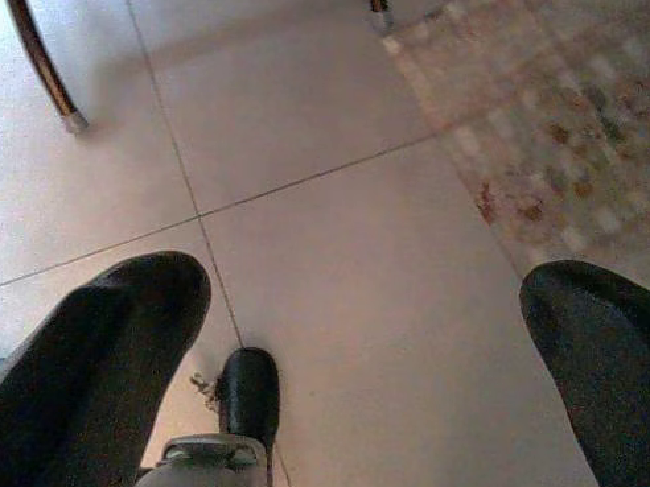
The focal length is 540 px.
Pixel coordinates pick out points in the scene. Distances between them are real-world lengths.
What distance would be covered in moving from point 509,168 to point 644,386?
0.680m

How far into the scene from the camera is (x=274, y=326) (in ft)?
2.231

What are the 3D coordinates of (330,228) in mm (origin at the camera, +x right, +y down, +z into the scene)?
(7, -18, 691)

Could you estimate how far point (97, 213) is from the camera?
0.679 m

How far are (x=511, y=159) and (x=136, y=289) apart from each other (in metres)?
0.700

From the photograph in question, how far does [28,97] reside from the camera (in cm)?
68.6

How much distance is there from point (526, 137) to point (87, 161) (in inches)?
22.84

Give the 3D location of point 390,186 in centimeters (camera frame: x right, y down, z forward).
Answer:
(8.6, -7.4, 70.0)

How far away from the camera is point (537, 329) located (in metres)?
0.104

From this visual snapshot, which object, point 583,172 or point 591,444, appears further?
point 583,172

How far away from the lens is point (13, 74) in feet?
2.256

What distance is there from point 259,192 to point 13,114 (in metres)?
0.339

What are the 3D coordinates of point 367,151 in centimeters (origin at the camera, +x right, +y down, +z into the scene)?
(5.6, -12.1, 70.1)

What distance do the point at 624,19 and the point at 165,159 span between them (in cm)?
65.7

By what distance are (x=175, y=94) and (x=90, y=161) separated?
0.458ft

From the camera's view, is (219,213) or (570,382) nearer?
(570,382)

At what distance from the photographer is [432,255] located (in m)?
0.699

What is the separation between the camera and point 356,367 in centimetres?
68.4

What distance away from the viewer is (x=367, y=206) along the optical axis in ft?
2.285

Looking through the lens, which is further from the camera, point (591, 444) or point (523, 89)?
point (523, 89)

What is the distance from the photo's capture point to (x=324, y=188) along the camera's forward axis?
694 mm
